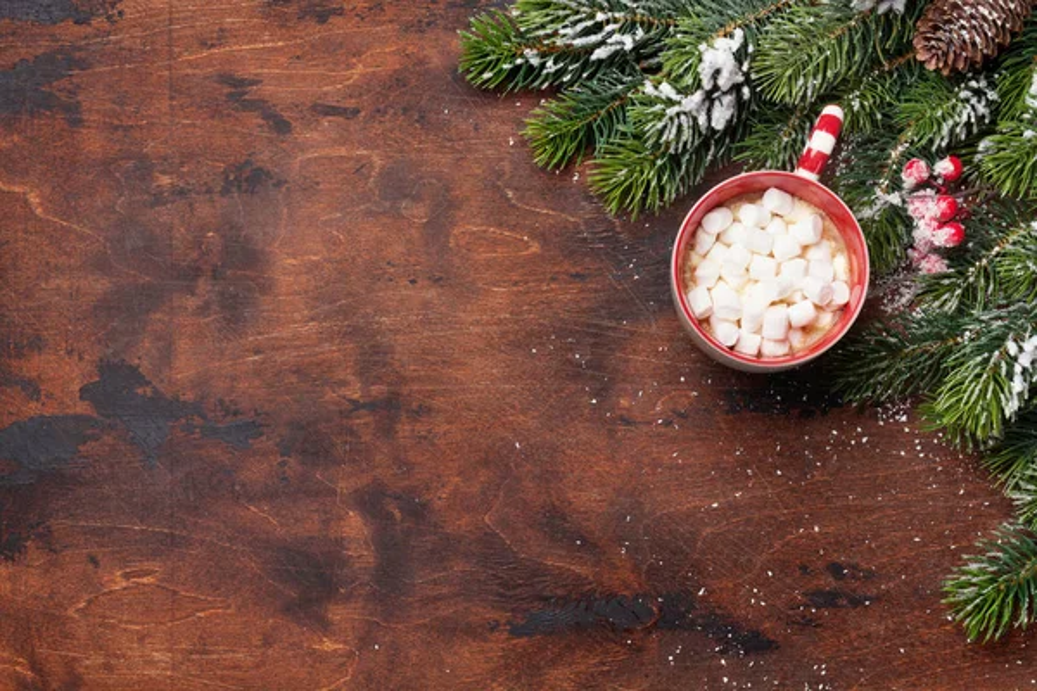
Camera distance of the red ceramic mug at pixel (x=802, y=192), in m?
0.606 m from the camera.
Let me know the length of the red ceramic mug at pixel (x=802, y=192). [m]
0.121 m or so.
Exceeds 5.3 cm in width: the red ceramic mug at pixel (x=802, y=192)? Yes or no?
Yes.
